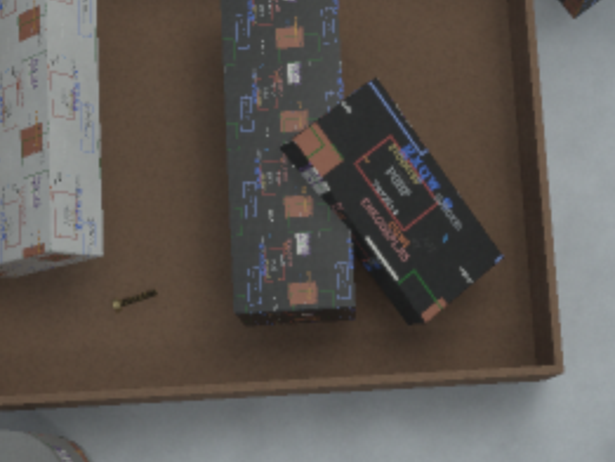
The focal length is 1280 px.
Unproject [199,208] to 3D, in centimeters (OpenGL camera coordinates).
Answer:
(-7.2, 1.5, -85.6)

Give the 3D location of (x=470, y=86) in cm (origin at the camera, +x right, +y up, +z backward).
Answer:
(11.0, 9.8, -86.7)

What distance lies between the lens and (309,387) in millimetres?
763

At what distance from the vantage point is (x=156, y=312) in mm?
844

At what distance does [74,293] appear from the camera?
848 mm

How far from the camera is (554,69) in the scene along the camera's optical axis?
87.0 cm

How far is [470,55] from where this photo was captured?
0.870 metres

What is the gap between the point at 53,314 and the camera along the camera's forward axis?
846 millimetres

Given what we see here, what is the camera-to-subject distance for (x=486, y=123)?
0.862 m

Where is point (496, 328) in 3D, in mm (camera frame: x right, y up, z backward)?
(124, -64, -837)

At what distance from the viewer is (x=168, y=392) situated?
0.763 metres

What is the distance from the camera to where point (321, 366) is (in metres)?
0.835
